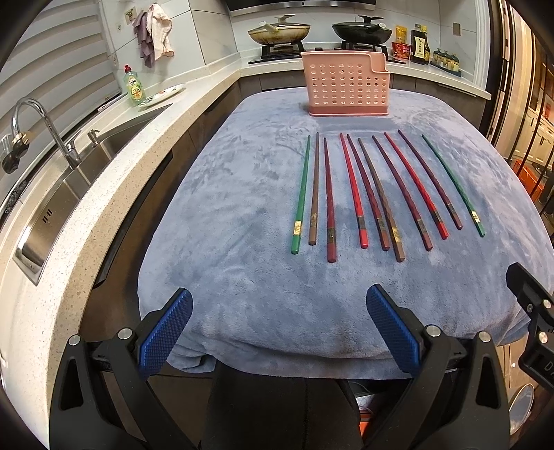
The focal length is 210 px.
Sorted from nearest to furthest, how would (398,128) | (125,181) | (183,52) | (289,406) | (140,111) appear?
(289,406) → (125,181) → (398,128) → (140,111) → (183,52)

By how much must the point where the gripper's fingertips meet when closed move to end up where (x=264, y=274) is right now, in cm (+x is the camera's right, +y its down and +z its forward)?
(-1.3, 1.5, 7.9)

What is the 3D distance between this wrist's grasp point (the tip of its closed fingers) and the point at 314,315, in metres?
0.07

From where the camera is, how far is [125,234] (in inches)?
10.07

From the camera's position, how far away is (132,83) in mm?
635

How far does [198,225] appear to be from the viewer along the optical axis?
0.879 ft

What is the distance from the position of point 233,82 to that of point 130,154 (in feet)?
1.86

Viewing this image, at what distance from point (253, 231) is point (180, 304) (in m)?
0.15

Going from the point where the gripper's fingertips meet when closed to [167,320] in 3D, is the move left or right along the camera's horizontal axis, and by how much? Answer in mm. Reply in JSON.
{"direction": "left", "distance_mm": 50}

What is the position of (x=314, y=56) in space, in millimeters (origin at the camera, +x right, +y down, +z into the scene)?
(72, -326, 314)

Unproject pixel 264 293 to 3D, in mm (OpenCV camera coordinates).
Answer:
(-13, 66, 197)

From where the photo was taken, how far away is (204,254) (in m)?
0.24

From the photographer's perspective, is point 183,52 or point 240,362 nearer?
point 240,362

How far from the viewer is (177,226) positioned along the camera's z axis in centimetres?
27.4

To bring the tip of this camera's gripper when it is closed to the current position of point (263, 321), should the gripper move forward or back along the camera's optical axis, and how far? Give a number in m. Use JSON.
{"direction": "forward", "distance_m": 0.049}

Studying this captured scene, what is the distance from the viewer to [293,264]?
0.21 metres

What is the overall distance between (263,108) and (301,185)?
13.36 inches

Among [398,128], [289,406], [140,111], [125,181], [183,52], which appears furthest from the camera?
[183,52]

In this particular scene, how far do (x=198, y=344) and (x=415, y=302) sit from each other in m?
0.23

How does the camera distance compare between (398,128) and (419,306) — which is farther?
(398,128)

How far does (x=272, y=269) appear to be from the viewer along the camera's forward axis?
0.21 metres

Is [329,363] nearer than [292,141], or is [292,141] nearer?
[329,363]

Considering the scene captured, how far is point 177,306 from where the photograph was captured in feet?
0.30

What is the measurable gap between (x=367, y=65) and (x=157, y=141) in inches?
17.03

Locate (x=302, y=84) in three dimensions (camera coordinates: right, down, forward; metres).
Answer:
(0.108, -0.604, 0.769)

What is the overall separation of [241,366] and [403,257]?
211mm

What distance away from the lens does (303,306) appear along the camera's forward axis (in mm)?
183
